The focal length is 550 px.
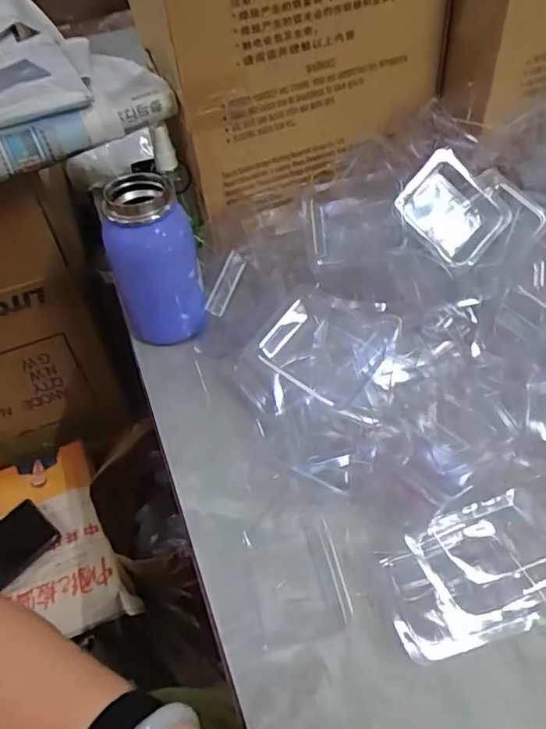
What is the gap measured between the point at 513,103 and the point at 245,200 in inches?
11.75

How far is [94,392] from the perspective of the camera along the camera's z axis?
77.7 cm

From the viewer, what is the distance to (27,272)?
0.626 metres

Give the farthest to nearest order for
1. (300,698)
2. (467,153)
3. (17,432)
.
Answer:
(17,432), (467,153), (300,698)

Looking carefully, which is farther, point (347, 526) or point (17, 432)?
point (17, 432)

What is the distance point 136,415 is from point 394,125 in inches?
20.66

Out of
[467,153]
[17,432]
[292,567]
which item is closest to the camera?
[292,567]

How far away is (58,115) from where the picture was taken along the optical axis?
0.473 metres

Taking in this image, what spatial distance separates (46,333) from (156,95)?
32.6 cm

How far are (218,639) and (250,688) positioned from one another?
0.116 feet

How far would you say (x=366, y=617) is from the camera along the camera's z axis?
34.4 cm

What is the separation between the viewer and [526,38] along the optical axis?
523mm

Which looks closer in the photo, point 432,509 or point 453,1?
point 432,509

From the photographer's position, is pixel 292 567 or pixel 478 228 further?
pixel 478 228

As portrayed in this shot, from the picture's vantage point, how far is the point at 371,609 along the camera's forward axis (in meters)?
0.347

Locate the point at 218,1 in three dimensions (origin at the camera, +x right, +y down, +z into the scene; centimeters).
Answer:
(-4.6, -30.6, 46.3)

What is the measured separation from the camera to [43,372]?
2.403ft

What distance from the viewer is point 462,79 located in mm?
557

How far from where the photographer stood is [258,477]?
419mm

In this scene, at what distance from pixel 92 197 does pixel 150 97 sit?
25.8 cm

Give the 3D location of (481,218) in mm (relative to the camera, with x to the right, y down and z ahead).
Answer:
(190, -132, 499)

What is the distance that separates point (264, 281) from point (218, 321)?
0.190 feet

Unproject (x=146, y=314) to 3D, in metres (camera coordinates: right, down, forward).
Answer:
(-0.119, -0.047, 0.515)
